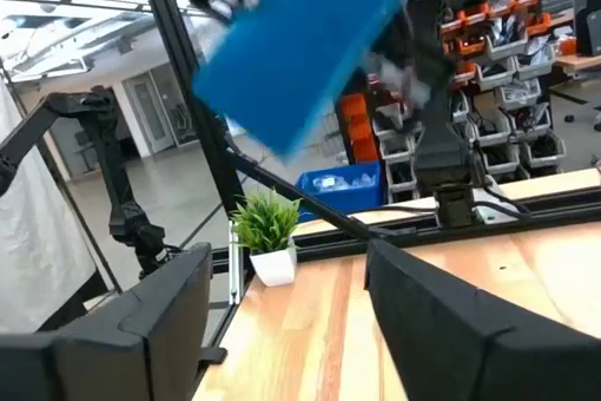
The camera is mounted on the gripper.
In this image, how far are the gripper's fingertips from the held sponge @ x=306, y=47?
98 millimetres.
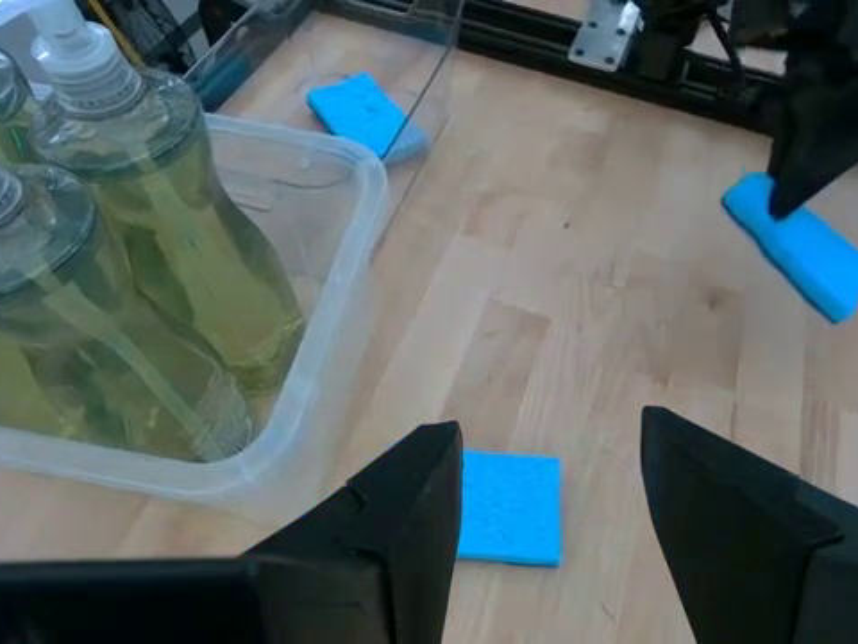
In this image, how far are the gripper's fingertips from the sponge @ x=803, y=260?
305 millimetres.
